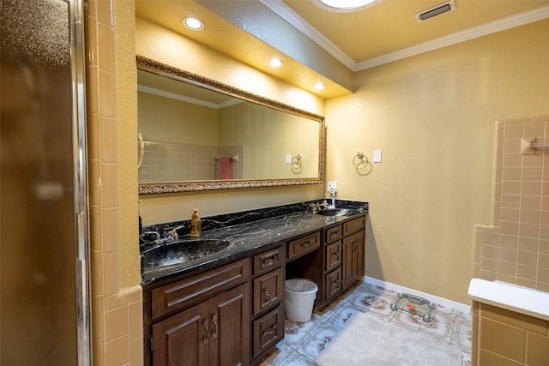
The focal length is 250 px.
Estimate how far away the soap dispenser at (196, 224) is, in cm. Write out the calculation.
Edges: (195, 208), (195, 237)
Actual size ≈ 19.4 cm
Size in the image = 237 - 208 = 29 px
Distance from the camera = focal length · actual size / size in the image = 250 · 19.4 / 29 = 167.2 cm
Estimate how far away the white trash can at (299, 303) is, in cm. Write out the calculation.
Edges: (301, 278), (301, 322)
Actual size ≈ 36.1 cm
Size in the image = 322 - 278 = 44 px
Distance from the camera = focal length · actual size / size in the image = 250 · 36.1 / 44 = 205.1 cm
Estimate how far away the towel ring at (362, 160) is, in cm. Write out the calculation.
Edges: (357, 152), (364, 170)
Actual size ≈ 21.9 cm
Size in the image = √((364 - 357)² + (170 - 152)²) = 19 px
Distance from the camera = focal length · actual size / size in the image = 250 · 21.9 / 19 = 288.2 cm
